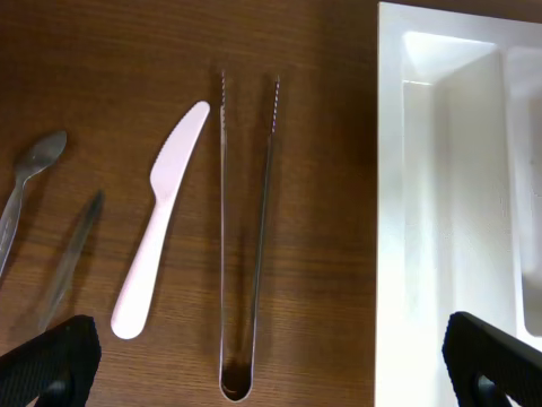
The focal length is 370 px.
gap between jaw tips and the long metal knife at [61, 283]?
(1) 14.5 centimeters
(2) 28.8 centimeters
(3) 20.5 centimeters
Answer: 3
gap between jaw tips and the white plastic knife at [172, 163]?
(1) 10.0 centimeters
(2) 2.7 centimeters
(3) 5.1 centimeters
(4) 19.3 centimeters
Answer: 4
gap between jaw tips and the metal spoon at [41, 156]?
(1) 14.6 centimeters
(2) 9.0 centimeters
(3) 23.7 centimeters
(4) 5.5 centimeters
Answer: 3
